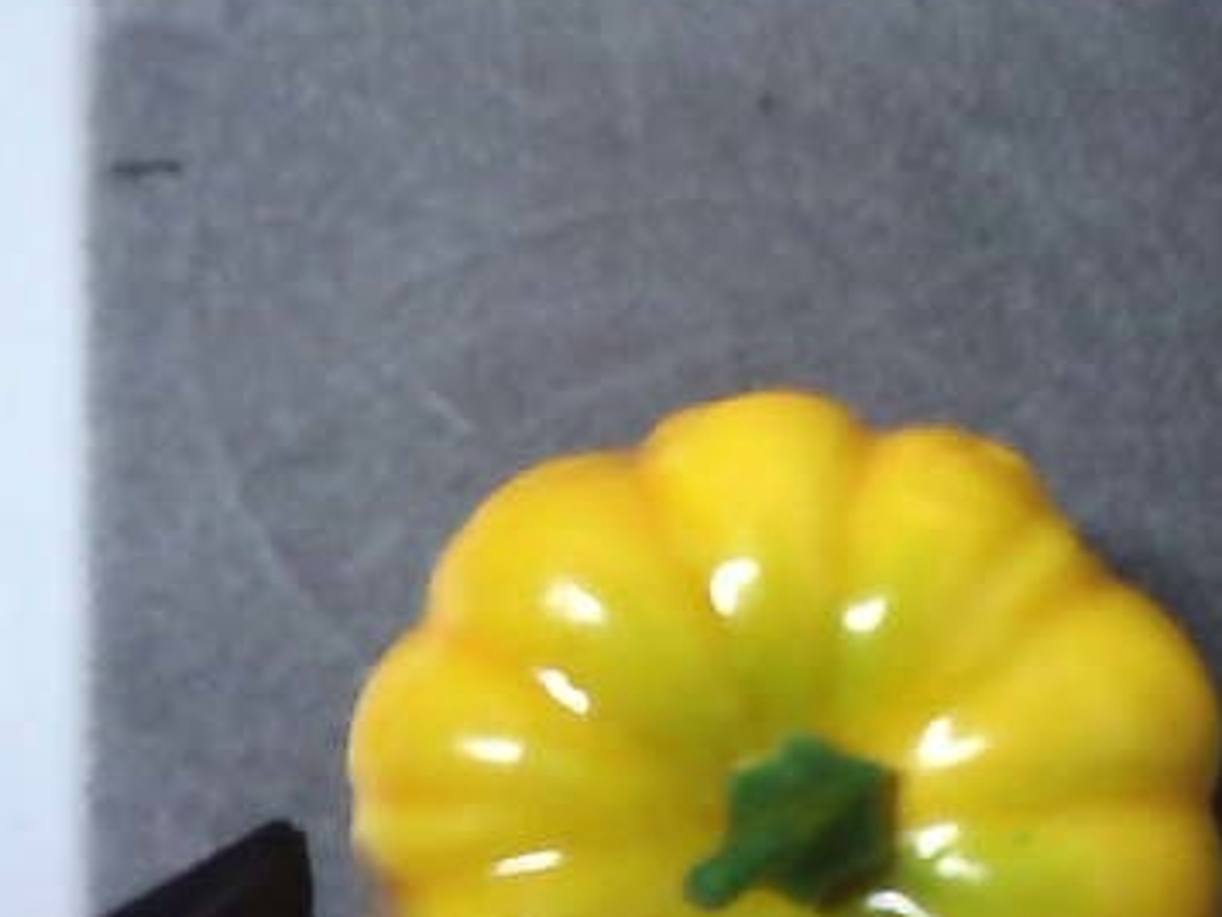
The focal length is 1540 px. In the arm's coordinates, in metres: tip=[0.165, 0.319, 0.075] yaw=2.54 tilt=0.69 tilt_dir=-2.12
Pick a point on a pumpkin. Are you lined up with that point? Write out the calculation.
Pumpkin: at (794, 850)
Spot straight below the gripper: (832, 868)
Error right in the picture ≈ -0.002 m
Error up in the picture ≈ 0.001 m
Picture right, in the arm's axes = (cos(yaw), sin(yaw)) = (cos(2.54), sin(2.54)) = (-0.824, 0.566)
Picture up, in the arm's axes = (-sin(yaw), cos(yaw)) = (-0.566, -0.824)
Move = error right · picture right + error up · picture up = -0.002 · (-0.824, 0.566) + 0.001 · (-0.566, -0.824) = (0.001, -0.002) m
Goal = tip + move = (0.165, 0.319) + (0.001, -0.002) = (0.166, 0.317) m
Distance to move = √(0.001² + (-0.002)²) = 0.002 m
Lined up (within 0.02 m)? 0.002 < 0.02, so yes
